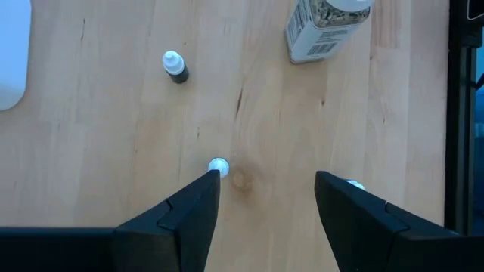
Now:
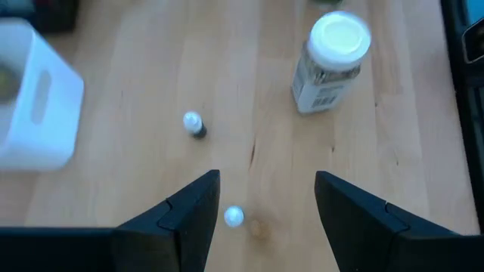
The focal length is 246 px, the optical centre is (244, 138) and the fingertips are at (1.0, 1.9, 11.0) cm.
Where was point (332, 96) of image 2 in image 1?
[331, 43]
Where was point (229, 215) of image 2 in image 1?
[214, 167]
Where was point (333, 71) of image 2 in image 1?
[341, 11]
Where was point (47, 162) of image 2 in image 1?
out of view
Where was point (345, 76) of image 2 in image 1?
[353, 19]
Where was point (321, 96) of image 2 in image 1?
[320, 42]
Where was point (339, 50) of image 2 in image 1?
out of view
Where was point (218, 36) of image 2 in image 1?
out of view
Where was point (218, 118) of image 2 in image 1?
[201, 59]
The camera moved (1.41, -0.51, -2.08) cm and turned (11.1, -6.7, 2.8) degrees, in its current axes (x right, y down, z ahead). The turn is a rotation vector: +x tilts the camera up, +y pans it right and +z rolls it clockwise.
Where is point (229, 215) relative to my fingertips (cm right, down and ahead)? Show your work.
In image 1: (214, 167)
Lens distortion: small
With the camera's turn undone = (214, 167) rotated by (-11.1, 6.7, -2.8) degrees = (245, 218)
Disparity in x = 245 − 229 = 16 px
Pixels from centre = 245 − 244 = 1 px
Depth = (focal length × move right − pixels from centre × move ahead) / disparity = (246 × 1.41 − 1 × (-2.08)) / 16 = (346.86 − (-2.08)) / 16 = 348.94 / 16 = 21.8 cm
Right of the camera = (x − centre x) × depth / focal length = (229 − 244) × 21.8 / 246 = -1.3 cm
Down from the camera = (y − centre y) × depth / focal length = (215 − 138) × 21.8 / 246 = 6.8 cm
Offset = (right, down, depth) − fingertips = (-1.3, 6.8, 21.8) − (1.0, 1.9, 11.0) = (-2.3, 4.9, 10.8) cm
Would the fingertips close on that exact spot? no
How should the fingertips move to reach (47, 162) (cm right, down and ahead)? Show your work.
In image 1: out of view, so can't triangulate
Depth by eye ≈ 25.5 cm
Right of the camera ≈ -20.7 cm
Down from the camera ≈ 2.5 cm
Offset = (right, down, depth) − fingertips = (-20.7, 2.5, 25.5) − (1.0, 1.9, 11.0) = (-21.7, 0.6, 14.5) cm
Would the fingertips close on that exact spot? no
